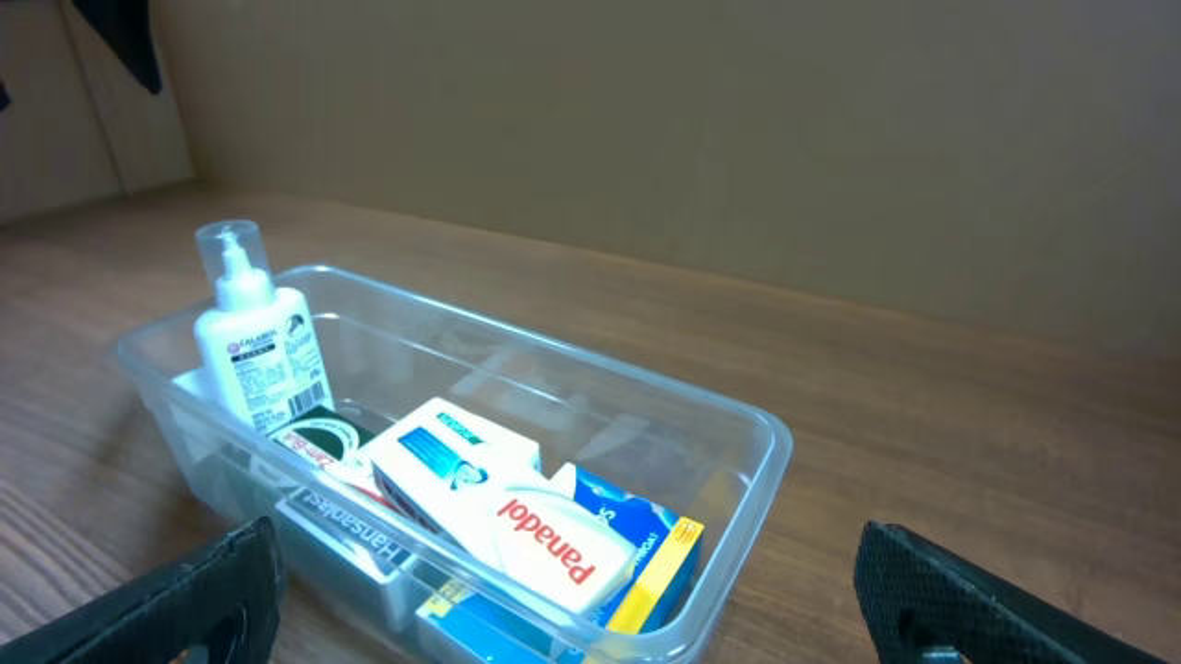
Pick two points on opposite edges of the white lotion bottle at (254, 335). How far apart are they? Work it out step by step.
Real span ~ 12.1 cm
Edge pixels: (225, 222), (279, 427)
Span in pixels = sqrt((279 - 225)**2 + (427 - 222)**2) = 212 px
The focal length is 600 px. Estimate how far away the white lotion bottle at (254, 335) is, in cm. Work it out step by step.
Distance = focal length * real span / span in pixels = 600 * 12.1 / 212 = 34.2 cm
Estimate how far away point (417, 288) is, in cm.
59.1
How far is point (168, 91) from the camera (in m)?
0.88
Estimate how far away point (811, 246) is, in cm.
57.8
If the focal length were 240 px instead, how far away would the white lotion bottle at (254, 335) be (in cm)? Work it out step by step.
Distance = focal length * real span / span in pixels = 240 * 12.1 / 212 = 13.7 cm
